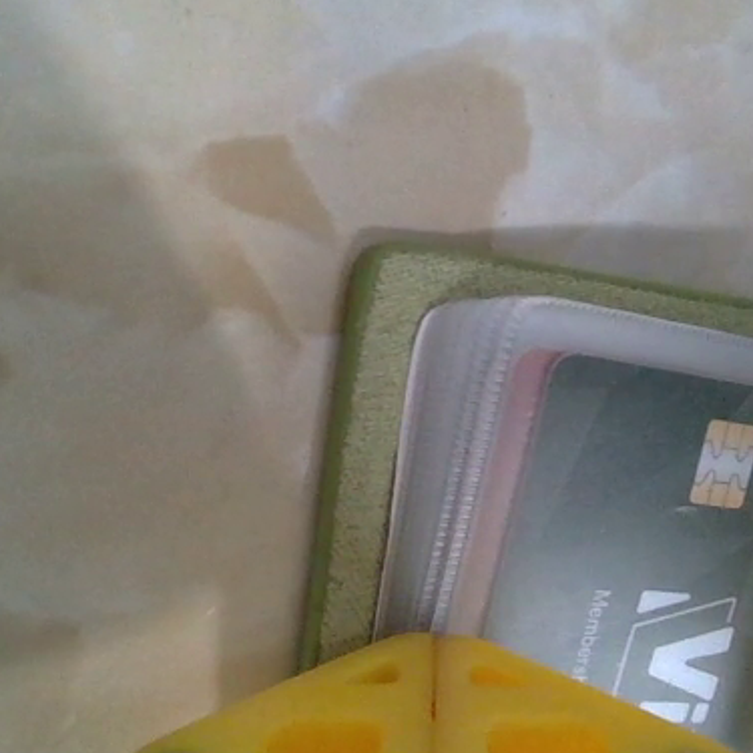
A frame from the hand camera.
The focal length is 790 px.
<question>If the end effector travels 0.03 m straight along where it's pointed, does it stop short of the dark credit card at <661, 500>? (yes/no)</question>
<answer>No</answer>
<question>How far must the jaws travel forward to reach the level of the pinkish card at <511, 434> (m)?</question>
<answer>0.009</answer>
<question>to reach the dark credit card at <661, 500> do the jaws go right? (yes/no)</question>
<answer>Yes</answer>
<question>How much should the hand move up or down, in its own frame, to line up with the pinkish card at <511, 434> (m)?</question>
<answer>up 0.028</answer>
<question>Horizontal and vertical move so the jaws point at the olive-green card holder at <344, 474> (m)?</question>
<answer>left 0.010, up 0.026</answer>
